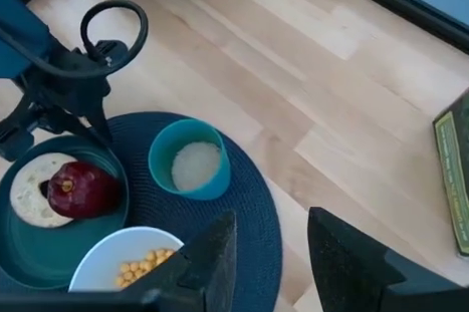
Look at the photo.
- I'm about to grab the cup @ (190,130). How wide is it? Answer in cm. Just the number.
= 8.2
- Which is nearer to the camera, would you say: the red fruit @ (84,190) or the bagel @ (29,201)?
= red fruit
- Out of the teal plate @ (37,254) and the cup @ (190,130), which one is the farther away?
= teal plate
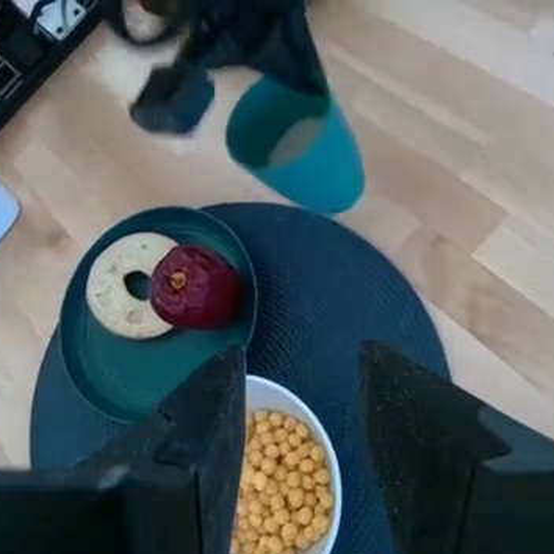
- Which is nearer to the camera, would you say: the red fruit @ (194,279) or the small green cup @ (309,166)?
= small green cup
